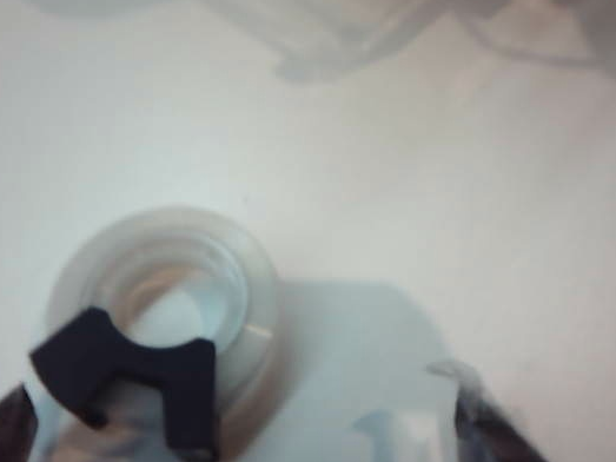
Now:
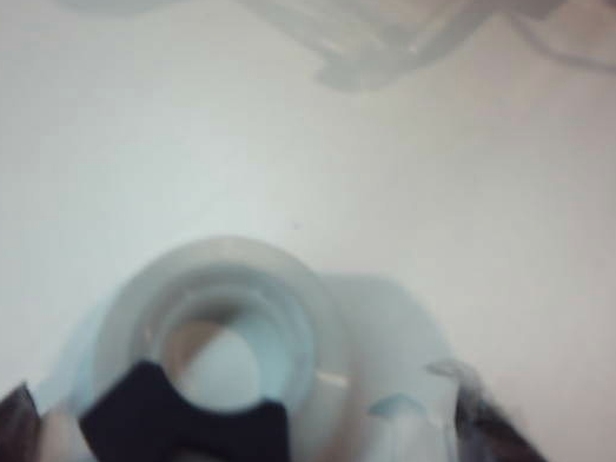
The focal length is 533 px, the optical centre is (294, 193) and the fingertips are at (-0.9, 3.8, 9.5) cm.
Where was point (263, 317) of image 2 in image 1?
[208, 276]
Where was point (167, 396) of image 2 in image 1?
[109, 334]
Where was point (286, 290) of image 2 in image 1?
[227, 251]
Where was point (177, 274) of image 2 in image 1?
[128, 236]
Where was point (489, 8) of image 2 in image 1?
[440, 9]
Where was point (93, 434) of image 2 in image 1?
[43, 366]
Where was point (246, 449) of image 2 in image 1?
[176, 378]
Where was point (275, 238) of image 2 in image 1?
[223, 210]
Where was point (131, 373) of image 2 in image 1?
[79, 316]
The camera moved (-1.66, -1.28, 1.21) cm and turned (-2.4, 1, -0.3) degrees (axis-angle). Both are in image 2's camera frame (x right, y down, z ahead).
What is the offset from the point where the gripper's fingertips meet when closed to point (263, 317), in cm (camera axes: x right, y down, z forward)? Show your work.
In image 1: (208, 276)
Lens distortion: small
Corrected for the turn = (208, 276) rotated by (2.4, -1, 0.3) degrees = (199, 253)
Shift in x = 199 − 263 = -64 px
Pixels from centre = 199 − 294 = -95 px
Depth = (focal length × move right − pixels from centre × move ahead) ÷ shift = (533 × (-1.66) − (-95) × 1.21) ÷ (-64) = (-884.78 − (-114.95)) ÷ (-64) = -769.83 ÷ (-64) = 12.0 cm
Right of the camera = (x − centre x) × depth ÷ focal length = (263 − 294) × 12.0 ÷ 533 = -0.7 cm
Down from the camera = (y − centre y) × depth ÷ focal length = (317 − 193) × 12.0 ÷ 533 = 2.8 cm
From the fingertips = (right, down, depth) − fingertips = (-0.7, 2.8, 12.0) − (-0.9, 3.8, 9.5) = (0.2, -1.0, 2.5) cm
Is that point where the fingertips would close? no
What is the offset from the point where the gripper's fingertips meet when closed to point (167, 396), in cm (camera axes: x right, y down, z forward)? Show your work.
In image 1: (109, 334)
Lens distortion: small
Corrected for the turn = (109, 334) rotated by (2.4, -1, 0.3) degrees = (100, 310)
Shift in y = 310 − 396 = -86 px
Pixels from centre = 310 − 193 = 117 px
Depth = (focal length × move down − pixels from centre × move ahead) ÷ shift = (533 × (-1.28) − 117 × 1.21) ÷ (-86) = (-682.24 − 141.57) ÷ (-86) = -823.81 ÷ (-86) = 9.6 cm
Right of the camera = (x − centre x) × depth ÷ focal length = (167 − 294) × 9.6 ÷ 533 = -2.3 cm
Down from the camera = (y − centre y) × depth ÷ focal length = (396 − 193) × 9.6 ÷ 533 = 3.7 cm
From the fingertips = (right, down, depth) − fingertips = (-2.3, 3.7, 9.6) − (-0.9, 3.8, 9.5) = (-1.4, -0.1, 0.1) cm
Is that point where the fingertips would close? yes
